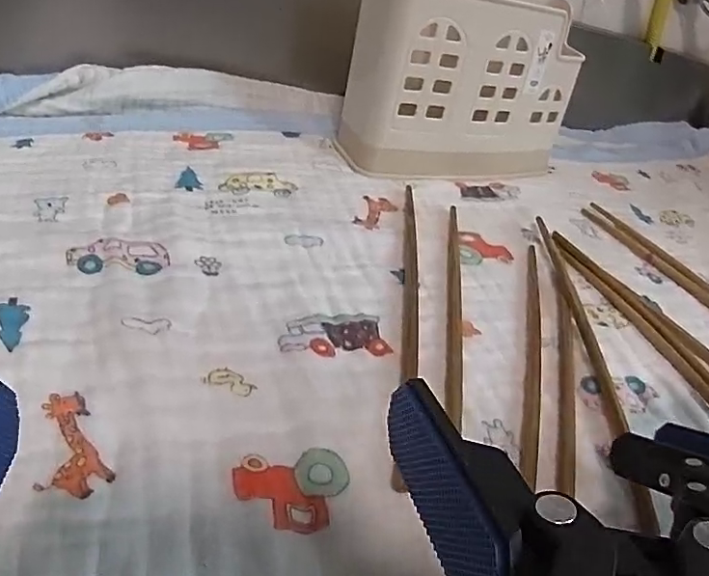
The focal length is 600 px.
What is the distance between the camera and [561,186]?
48.3 centimetres

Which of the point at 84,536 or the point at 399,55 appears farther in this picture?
the point at 399,55

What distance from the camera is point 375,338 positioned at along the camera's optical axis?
28.6 cm

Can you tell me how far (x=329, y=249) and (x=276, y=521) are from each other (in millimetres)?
172

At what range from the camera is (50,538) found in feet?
0.541

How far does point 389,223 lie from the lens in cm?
37.3

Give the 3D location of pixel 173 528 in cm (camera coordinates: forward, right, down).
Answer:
(18.3, -5.7, 8.2)

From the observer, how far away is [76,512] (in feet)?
0.577

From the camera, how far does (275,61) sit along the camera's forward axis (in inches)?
18.52

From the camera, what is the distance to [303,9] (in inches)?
17.74

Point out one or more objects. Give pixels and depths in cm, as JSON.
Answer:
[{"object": "bare cloth", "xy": [100, 206], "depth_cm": 31.6}]

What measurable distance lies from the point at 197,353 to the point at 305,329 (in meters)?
0.053

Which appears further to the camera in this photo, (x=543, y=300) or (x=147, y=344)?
(x=543, y=300)

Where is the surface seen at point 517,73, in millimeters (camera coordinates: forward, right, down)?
(410, 127, -152)

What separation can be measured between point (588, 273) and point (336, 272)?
0.172 m

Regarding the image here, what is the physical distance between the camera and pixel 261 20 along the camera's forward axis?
0.445 metres

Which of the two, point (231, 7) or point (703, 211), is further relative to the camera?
point (703, 211)

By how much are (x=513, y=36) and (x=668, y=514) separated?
0.314 m
